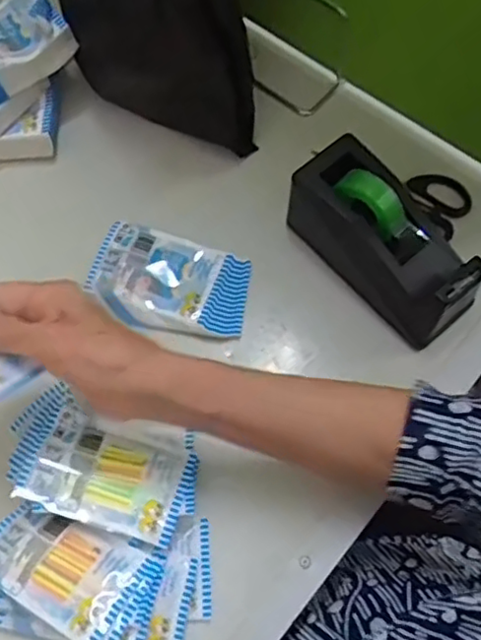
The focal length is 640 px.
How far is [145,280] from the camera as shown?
1.635 ft

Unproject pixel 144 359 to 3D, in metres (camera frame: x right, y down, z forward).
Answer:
(-0.053, 0.022, 0.357)

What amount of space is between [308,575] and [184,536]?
3.43 inches

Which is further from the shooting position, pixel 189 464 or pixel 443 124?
pixel 443 124

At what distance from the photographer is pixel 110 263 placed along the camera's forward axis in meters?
0.51

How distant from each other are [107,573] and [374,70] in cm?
77.6

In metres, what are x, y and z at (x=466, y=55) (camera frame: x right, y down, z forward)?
(0.236, -0.275, 0.695)

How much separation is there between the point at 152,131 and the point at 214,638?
0.41 m

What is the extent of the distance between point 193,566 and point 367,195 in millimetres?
277

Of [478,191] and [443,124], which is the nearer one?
[478,191]

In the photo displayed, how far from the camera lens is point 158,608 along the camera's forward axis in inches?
15.91

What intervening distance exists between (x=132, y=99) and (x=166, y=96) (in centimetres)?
4.1

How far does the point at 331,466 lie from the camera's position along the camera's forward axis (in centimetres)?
37.6

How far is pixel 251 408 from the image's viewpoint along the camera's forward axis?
0.36 metres

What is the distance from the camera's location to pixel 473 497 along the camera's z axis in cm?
35.4

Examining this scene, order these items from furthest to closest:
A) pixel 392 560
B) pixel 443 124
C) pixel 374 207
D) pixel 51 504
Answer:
pixel 443 124 > pixel 392 560 > pixel 374 207 > pixel 51 504

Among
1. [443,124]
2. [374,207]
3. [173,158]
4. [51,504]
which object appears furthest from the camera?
[443,124]

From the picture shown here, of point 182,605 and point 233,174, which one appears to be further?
point 233,174

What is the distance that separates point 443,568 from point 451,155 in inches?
13.06

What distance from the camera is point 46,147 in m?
0.55

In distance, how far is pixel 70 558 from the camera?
1.337ft

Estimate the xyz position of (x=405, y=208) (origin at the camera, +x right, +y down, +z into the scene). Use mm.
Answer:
(115, -78, 459)

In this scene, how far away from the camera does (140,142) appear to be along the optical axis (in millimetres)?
577
